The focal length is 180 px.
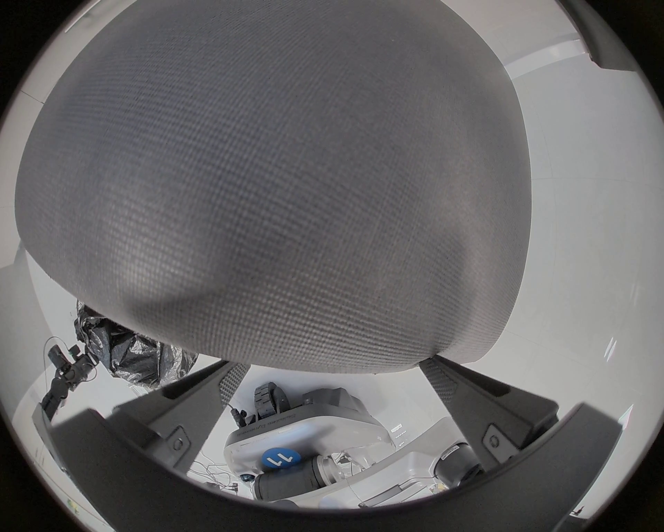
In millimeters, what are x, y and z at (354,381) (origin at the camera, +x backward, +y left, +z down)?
(-634, -92, 455)

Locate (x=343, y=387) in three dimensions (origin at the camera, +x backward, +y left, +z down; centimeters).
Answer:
(-61.9, -4.8, 46.9)

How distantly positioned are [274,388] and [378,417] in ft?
1.782

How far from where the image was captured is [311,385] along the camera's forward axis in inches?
22.62

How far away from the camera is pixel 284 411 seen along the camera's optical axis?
433 millimetres

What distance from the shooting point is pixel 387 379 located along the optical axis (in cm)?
69.4

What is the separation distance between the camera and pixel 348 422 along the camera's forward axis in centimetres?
40.5

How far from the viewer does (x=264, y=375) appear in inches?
20.47

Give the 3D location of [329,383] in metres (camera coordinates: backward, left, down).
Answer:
(-0.597, 0.008, 0.434)

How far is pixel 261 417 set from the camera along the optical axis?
1.317ft

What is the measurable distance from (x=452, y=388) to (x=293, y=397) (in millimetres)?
674

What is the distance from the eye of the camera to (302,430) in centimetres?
34.8

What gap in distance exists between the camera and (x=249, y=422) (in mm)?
423

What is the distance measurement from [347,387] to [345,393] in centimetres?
6.8

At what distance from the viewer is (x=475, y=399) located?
0.149ft

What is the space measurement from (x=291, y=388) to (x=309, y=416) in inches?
8.34

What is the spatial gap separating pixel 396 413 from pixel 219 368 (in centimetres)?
101.2
